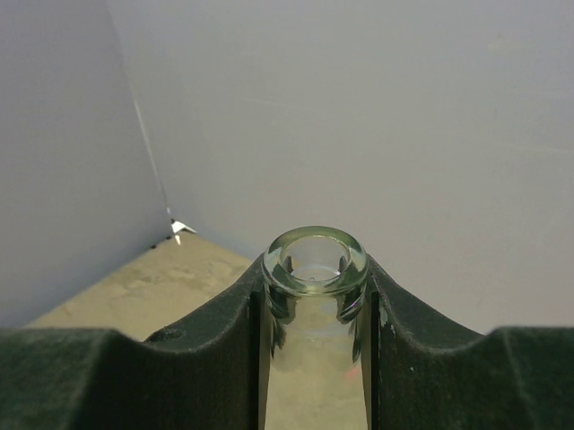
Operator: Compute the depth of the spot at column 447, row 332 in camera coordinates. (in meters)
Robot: Roughly 0.072 meters.
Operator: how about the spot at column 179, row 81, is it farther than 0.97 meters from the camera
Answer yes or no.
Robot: No.
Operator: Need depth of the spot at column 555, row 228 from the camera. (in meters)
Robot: Roughly 0.283 meters.
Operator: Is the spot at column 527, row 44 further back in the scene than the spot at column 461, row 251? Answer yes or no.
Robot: No.
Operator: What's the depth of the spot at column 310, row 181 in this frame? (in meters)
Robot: Roughly 0.429 meters.
